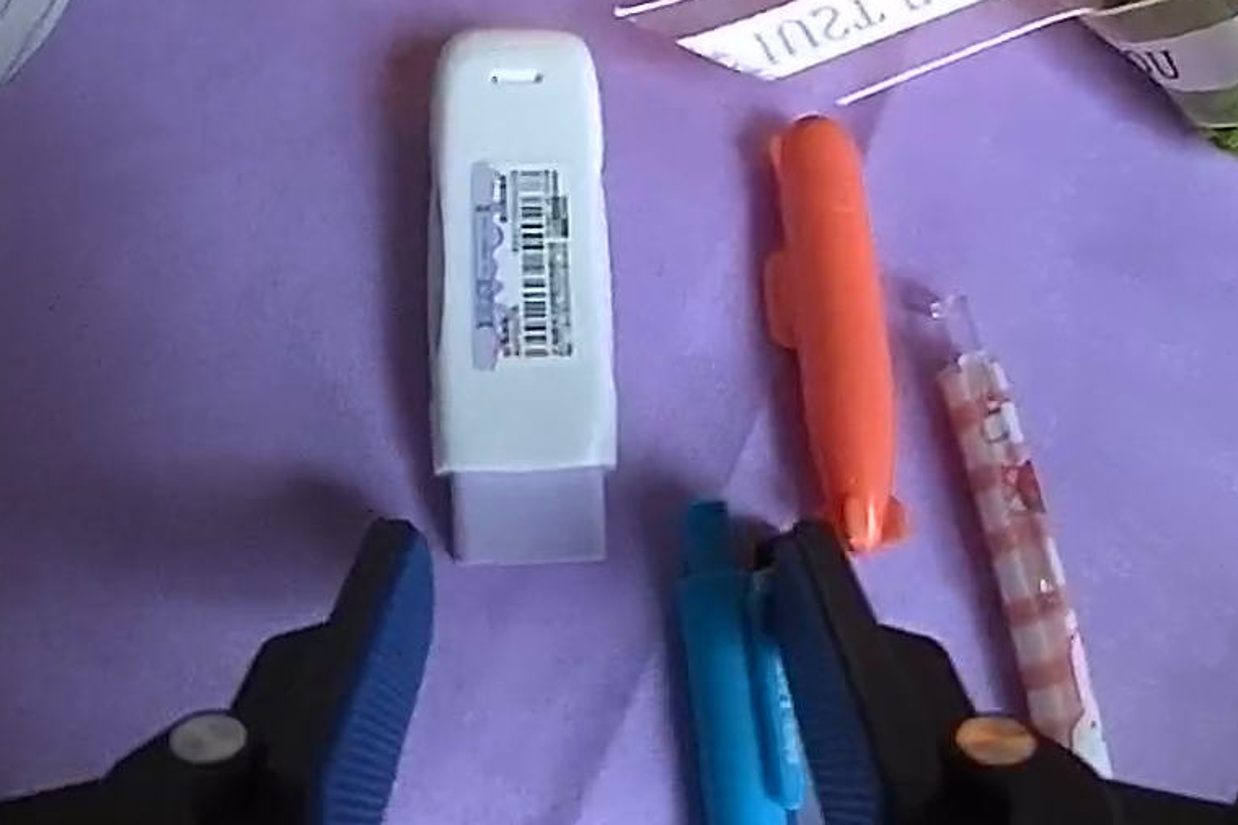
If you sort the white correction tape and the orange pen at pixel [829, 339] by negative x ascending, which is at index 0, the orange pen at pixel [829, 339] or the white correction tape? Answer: The orange pen
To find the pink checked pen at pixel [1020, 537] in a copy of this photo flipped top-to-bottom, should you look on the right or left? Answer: Right
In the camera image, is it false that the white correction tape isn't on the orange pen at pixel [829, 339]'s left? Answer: Yes
